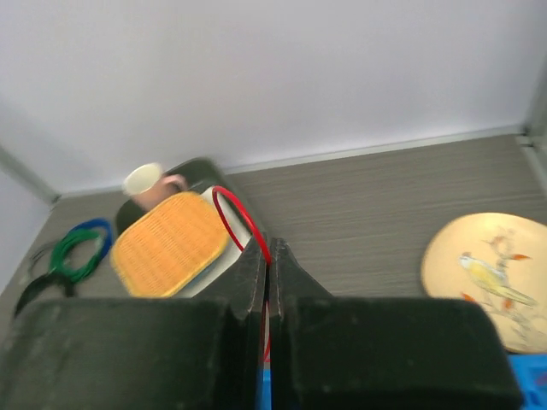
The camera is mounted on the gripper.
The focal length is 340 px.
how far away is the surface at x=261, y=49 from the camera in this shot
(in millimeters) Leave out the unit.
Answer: 573
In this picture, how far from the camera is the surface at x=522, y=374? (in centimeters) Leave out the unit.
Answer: 30.8
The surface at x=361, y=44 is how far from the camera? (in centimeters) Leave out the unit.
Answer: 54.9
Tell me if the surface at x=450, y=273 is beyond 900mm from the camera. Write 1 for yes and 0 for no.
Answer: 0
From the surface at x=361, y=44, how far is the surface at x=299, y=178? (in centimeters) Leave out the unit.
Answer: 27.4
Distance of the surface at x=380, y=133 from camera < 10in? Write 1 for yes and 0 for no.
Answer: 0
